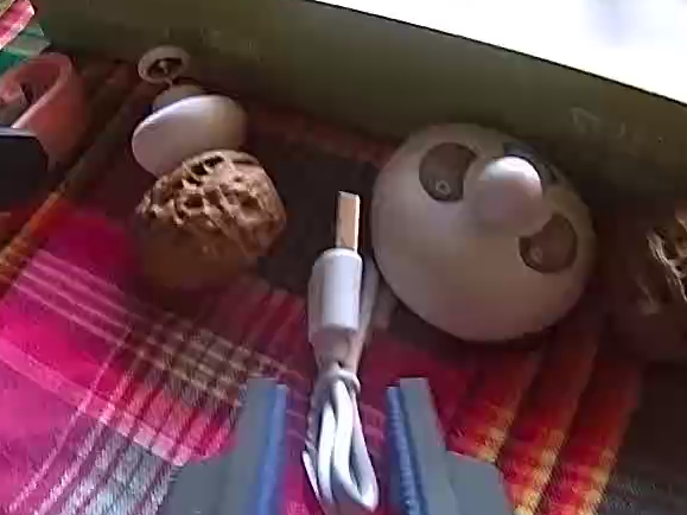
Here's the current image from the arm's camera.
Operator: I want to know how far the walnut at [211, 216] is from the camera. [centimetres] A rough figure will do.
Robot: ~13cm
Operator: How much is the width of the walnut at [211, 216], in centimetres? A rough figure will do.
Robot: ~3cm
